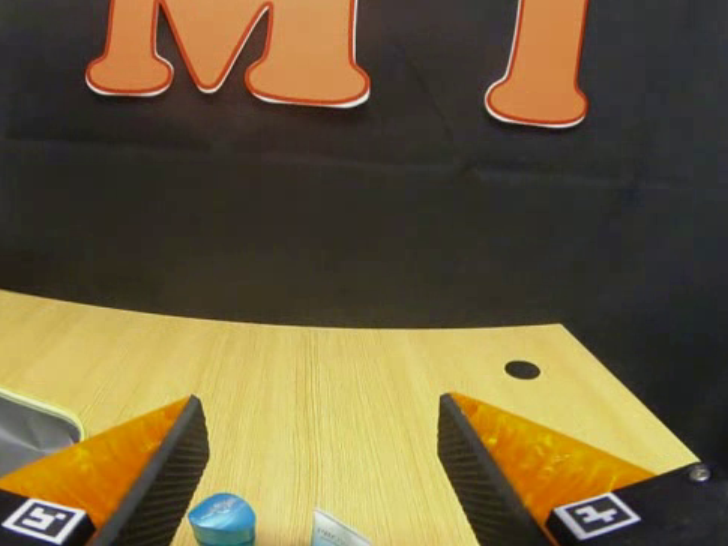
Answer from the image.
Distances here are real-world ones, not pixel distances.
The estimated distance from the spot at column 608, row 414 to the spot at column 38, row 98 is 88 centimeters.
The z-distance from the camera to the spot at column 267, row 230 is 62 centimeters.
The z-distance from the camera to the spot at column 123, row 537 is 8 centimeters.
